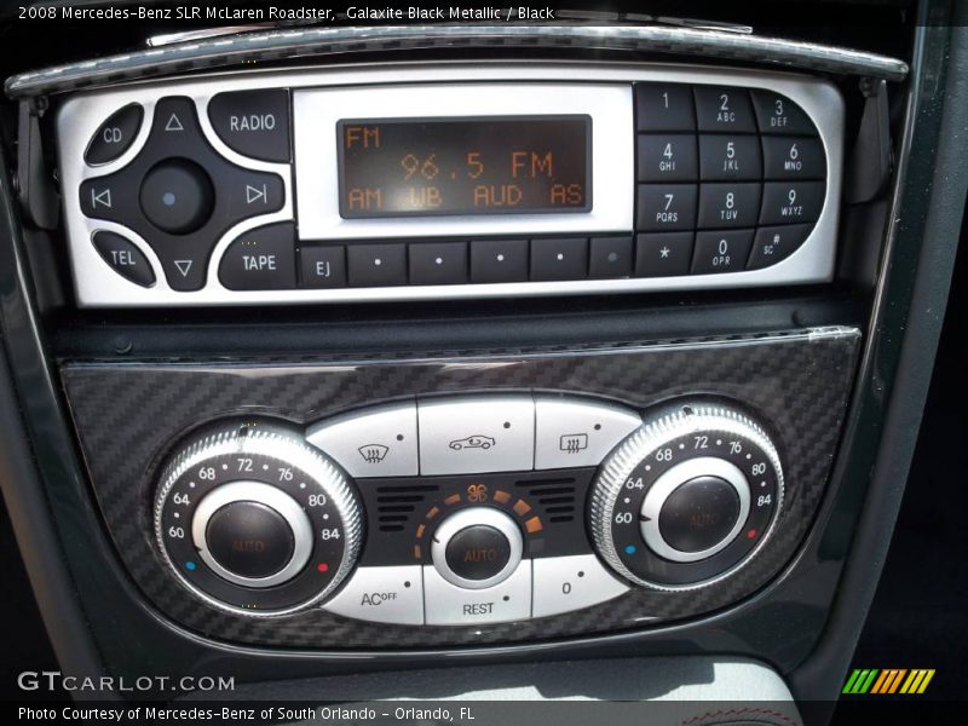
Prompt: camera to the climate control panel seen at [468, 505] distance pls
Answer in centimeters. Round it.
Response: roughly 32 cm

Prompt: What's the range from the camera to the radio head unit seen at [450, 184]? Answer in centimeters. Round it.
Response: roughly 30 cm

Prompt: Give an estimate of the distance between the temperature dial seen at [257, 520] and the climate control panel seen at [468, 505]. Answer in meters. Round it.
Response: roughly 0.05 m

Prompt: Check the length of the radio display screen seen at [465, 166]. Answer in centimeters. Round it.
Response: roughly 6 cm

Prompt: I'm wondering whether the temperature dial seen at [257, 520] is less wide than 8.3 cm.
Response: yes

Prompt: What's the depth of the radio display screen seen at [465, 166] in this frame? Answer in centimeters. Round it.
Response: roughly 30 cm

